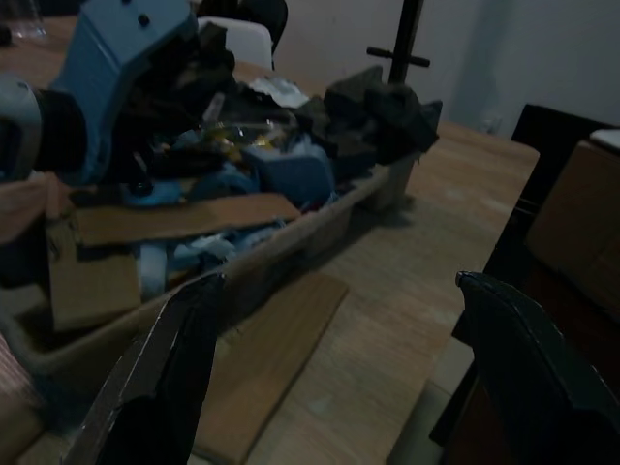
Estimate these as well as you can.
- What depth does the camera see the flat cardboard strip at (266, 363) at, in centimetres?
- 21.2 centimetres
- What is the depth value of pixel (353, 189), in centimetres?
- 27.0 centimetres
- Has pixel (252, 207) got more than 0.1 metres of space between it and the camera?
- Yes
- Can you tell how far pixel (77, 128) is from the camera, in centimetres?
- 19.8 centimetres
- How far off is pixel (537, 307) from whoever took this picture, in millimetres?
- 82 millimetres
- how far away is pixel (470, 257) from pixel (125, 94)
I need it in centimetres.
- 27.4 centimetres
